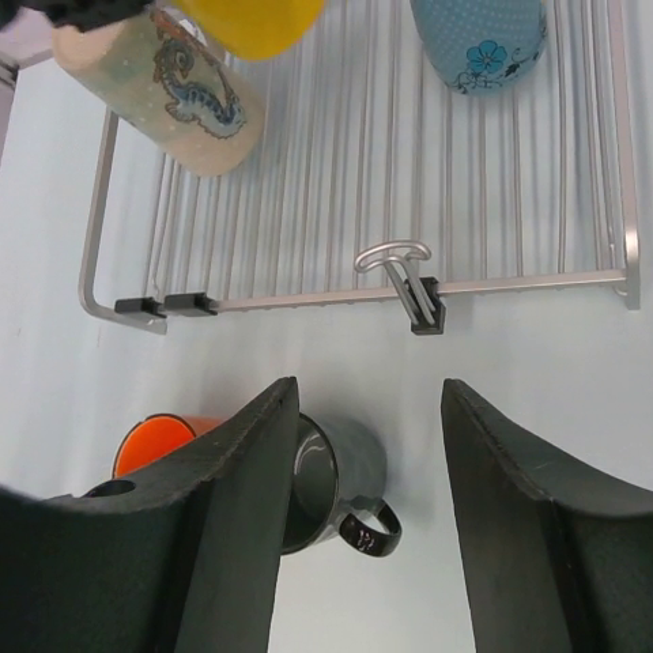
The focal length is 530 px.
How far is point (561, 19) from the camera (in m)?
0.402
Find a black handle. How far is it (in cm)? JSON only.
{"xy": [374, 543], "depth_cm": 31.3}
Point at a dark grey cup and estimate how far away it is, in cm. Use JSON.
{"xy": [338, 476], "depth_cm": 31.7}
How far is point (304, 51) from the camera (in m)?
0.510
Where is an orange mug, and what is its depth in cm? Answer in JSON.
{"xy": [159, 434], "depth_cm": 40.7}
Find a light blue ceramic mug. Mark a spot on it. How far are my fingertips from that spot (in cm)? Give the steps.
Where the fingertips would meet: at (369, 390), depth ~ 14.9 cm
Light blue ceramic mug: at (483, 44), depth ~ 32.6 cm
Forward = object depth - fingertip depth = 32.6 - 14.9 = 17.7 cm
Right of the fingertips ~ 6.9 cm
Down from the fingertips ~ -19.3 cm
Distance = sqrt(forward**2 + right**2 + down**2) = sqrt(17.7**2 + 6.9**2 + (-19.3)**2) = 27.1 cm
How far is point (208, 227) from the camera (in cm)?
51.7
